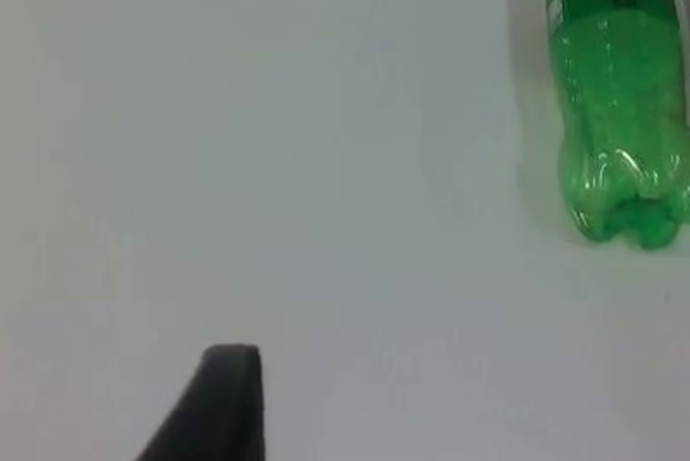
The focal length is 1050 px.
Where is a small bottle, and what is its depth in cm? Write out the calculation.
Position in the image: (616, 56)
Edge pixels: (552, 62), (680, 36)
Size in pixels = √((680 - 552)² + (62 - 36)²) = 131 px
Actual size ≈ 5.8 cm
Distance from the camera = focal length · actual size / size in pixels = 1050 · 5.8 / 131 = 46.5 cm
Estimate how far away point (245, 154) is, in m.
0.52
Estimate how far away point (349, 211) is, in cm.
49.3
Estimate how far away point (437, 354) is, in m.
0.45
